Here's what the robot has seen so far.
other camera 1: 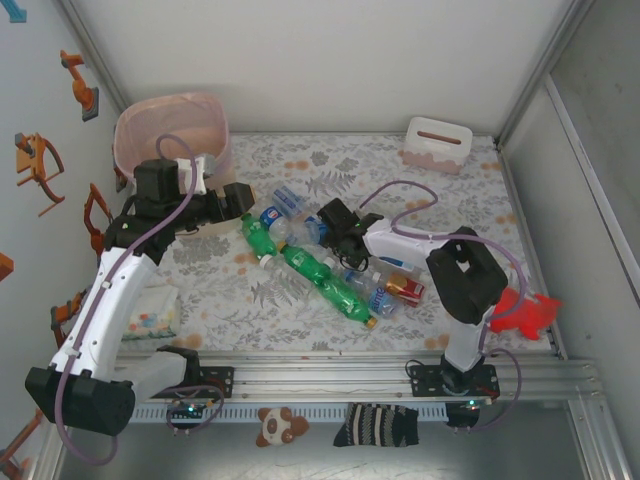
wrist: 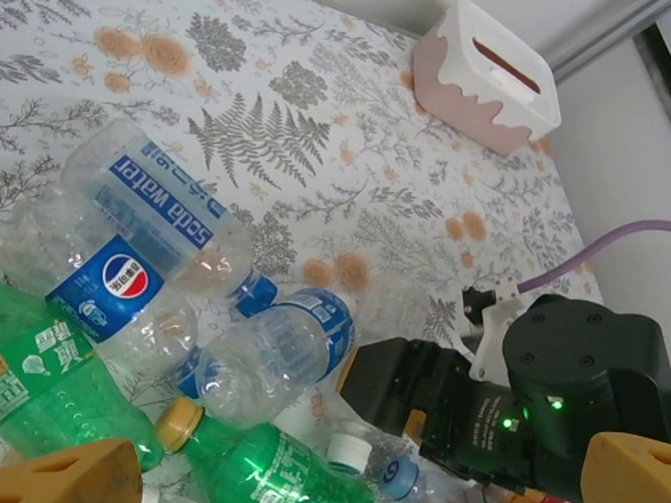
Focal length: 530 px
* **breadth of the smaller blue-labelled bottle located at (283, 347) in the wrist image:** 6.2 cm.
